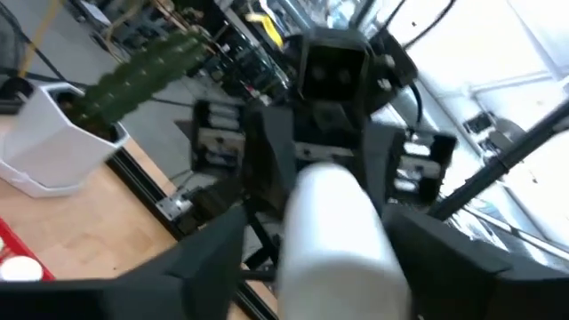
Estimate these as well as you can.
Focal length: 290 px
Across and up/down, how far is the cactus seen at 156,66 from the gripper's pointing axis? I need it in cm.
It's 20.9 centimeters left and 4.5 centimeters up in the gripper's frame.
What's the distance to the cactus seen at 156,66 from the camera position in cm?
Approximately 43.4 centimeters.
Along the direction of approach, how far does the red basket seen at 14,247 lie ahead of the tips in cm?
Estimated 17.3 centimeters.
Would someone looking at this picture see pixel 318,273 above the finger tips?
No.
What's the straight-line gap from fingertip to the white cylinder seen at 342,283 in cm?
Close to 3.2 centimeters.
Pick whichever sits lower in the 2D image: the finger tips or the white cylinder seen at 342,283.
In the 2D image, the white cylinder seen at 342,283 appears lower than the finger tips.
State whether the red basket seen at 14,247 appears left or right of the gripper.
Going by the photo, left.
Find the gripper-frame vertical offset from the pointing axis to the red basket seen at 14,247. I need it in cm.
It's 14.5 centimeters down in the gripper's frame.
